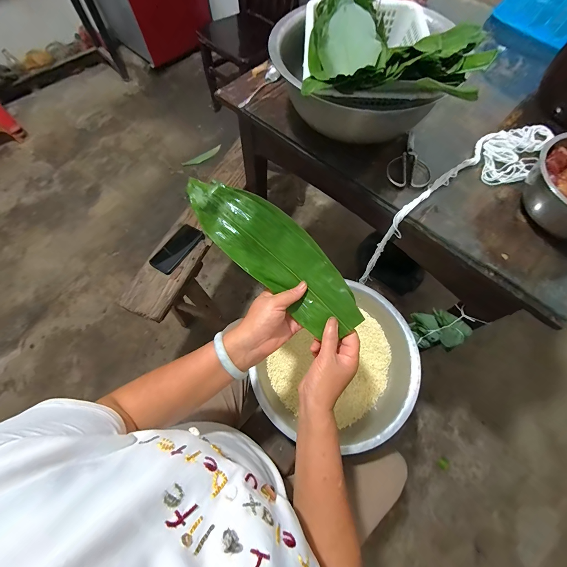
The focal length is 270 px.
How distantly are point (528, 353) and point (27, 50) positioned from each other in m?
3.136

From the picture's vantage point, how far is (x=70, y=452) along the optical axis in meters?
0.231

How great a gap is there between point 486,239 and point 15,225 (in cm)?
201.7

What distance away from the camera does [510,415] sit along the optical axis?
1054 mm

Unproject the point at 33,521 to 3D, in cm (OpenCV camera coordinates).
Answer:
(-16.3, 15.5, 17.3)

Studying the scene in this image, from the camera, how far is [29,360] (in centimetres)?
113.6

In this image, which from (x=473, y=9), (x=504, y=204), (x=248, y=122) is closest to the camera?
(x=504, y=204)

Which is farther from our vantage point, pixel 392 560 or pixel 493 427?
pixel 493 427

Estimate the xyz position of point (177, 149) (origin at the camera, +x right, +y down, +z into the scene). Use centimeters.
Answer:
(-66.7, -84.1, 166.5)

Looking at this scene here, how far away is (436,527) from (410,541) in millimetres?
97

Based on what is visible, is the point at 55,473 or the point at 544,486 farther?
the point at 544,486

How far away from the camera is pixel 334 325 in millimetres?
380

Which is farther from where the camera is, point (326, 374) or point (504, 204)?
point (504, 204)

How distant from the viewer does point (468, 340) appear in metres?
1.217

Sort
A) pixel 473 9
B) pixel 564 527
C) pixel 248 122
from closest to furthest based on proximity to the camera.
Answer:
pixel 248 122, pixel 473 9, pixel 564 527

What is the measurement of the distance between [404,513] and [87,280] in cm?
162.9

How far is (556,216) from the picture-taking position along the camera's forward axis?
43.3cm

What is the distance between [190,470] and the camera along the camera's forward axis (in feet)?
0.838

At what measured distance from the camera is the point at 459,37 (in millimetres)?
371

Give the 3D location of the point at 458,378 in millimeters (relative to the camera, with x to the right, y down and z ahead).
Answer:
(761, 413, 1155)

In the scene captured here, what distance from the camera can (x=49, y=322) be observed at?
1.181 meters

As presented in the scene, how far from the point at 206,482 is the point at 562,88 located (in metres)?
0.914

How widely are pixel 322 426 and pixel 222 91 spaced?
0.700 metres
